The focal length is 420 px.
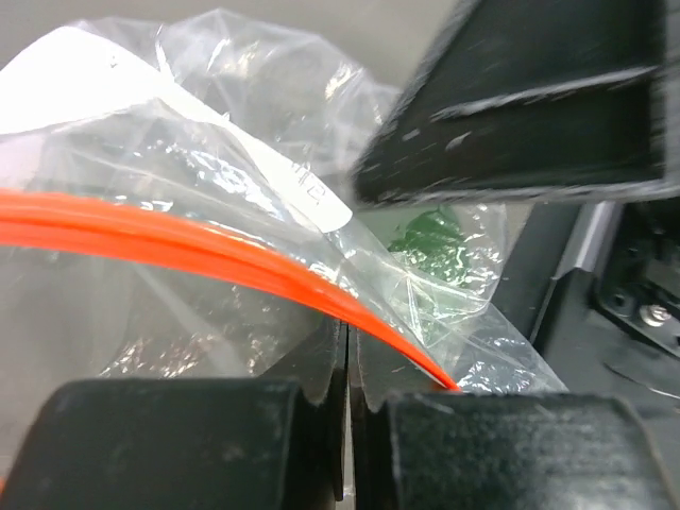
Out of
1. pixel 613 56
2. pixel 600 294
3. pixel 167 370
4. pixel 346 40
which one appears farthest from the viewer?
pixel 346 40

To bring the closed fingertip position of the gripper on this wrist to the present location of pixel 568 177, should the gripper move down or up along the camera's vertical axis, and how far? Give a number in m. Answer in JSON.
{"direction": "up", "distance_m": 0.037}

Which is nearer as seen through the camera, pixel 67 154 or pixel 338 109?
pixel 67 154

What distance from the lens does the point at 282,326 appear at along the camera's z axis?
193 millimetres

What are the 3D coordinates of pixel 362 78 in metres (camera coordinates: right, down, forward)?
(0.012, -0.121, 0.282)

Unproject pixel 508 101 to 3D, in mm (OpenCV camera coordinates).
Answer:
(39, -37, 99)

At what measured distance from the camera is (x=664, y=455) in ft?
0.685

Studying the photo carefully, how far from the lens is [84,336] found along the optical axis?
177mm

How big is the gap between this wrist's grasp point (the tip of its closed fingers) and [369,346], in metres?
0.051

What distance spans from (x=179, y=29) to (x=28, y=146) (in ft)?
0.414

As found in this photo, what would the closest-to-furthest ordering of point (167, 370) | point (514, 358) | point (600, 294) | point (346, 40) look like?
1. point (167, 370)
2. point (514, 358)
3. point (600, 294)
4. point (346, 40)

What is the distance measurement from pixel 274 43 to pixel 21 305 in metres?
0.211

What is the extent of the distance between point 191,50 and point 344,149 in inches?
4.35

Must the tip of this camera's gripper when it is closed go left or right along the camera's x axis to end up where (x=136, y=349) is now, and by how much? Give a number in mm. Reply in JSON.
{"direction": "left", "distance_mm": 91}

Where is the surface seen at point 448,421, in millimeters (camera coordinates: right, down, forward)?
(8, 13, 32)

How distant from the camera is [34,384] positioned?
16.5 centimetres

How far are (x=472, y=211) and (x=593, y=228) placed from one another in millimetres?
109

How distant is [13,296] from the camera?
6.97 inches

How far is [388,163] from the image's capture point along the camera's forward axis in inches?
4.66

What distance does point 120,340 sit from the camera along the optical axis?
0.178 meters

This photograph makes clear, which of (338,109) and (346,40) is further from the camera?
(346,40)

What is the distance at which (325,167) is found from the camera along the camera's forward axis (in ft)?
0.775

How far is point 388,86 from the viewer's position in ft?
0.945

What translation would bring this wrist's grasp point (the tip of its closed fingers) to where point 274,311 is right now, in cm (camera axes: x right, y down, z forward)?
(-3.4, 0.7, 4.5)

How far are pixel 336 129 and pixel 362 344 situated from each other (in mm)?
182

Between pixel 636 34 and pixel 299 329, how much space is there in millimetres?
158
